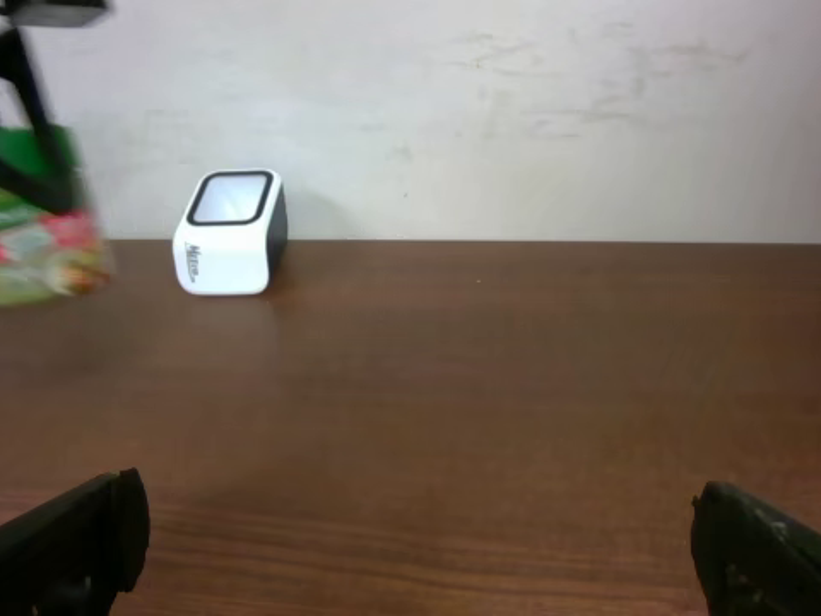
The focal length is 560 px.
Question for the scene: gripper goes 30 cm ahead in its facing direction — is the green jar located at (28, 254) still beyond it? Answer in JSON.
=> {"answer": false}
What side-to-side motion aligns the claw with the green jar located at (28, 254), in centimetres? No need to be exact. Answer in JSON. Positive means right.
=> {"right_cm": -18}
